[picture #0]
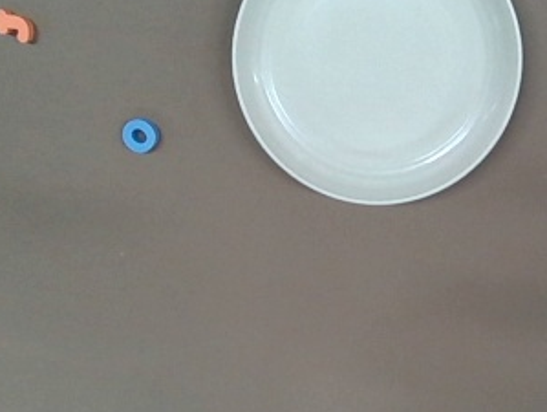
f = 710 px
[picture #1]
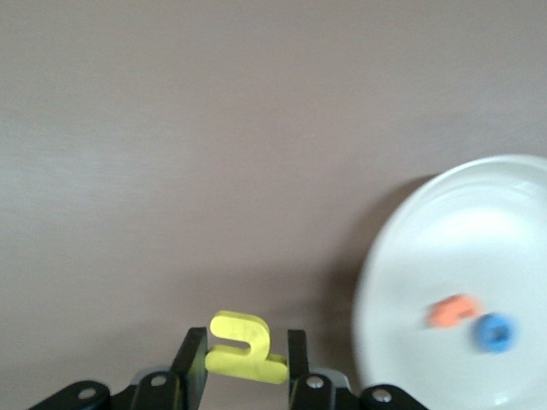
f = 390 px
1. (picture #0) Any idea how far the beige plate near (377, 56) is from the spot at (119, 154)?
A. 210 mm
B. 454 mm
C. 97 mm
A.
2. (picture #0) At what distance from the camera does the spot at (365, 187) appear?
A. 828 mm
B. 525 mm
B.
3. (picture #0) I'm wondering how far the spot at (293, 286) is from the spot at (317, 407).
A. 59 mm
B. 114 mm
B.
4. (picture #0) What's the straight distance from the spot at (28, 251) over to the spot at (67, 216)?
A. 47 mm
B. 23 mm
A.
